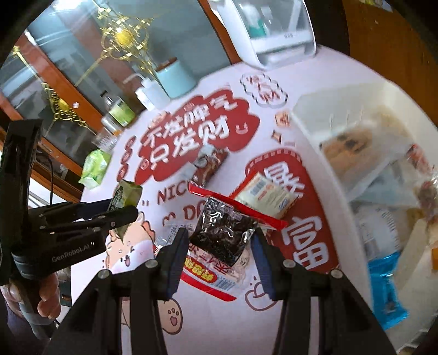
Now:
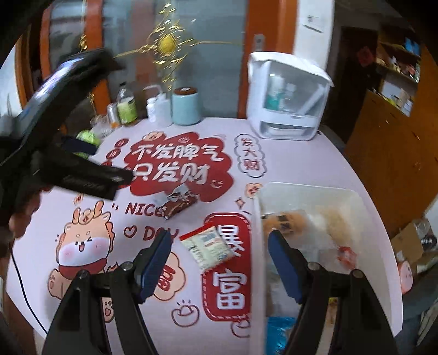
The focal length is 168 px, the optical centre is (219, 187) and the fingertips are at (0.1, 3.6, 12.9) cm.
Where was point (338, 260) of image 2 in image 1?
[412, 162]
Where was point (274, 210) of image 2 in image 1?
[323, 130]
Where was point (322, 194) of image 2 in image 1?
[360, 93]
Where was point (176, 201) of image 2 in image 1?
[206, 165]
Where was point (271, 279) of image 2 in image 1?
[352, 212]
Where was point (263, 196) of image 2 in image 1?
[301, 114]
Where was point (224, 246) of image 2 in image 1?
[280, 191]
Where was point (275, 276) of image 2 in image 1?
[355, 205]
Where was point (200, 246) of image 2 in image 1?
[251, 201]
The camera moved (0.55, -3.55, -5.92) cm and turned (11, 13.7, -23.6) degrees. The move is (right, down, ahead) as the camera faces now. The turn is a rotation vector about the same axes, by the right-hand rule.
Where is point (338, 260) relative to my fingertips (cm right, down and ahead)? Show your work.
Match in image 1: (412, 162)
Lens distortion: too large to triangulate
Depth ≈ 21.6 cm
Right of the camera ≈ 20.7 cm
Down from the camera ≈ 12.6 cm
From the fingertips = (right, down, depth) − fingertips = (20.7, 12.6, 21.6) − (0.1, 3.6, 12.9) = (20.6, 9.0, 8.7) cm
Between the fingers? no
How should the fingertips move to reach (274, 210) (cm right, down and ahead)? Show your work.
Match in image 1: (323, 130)
Lens distortion: too large to triangulate
Depth ≈ 33.2 cm
Right of the camera ≈ 11.4 cm
Down from the camera ≈ 4.8 cm
From the fingertips = (right, down, depth) − fingertips = (11.4, 4.8, 33.2) − (0.1, 3.6, 12.9) = (11.3, 1.2, 20.3) cm
Between the fingers? no
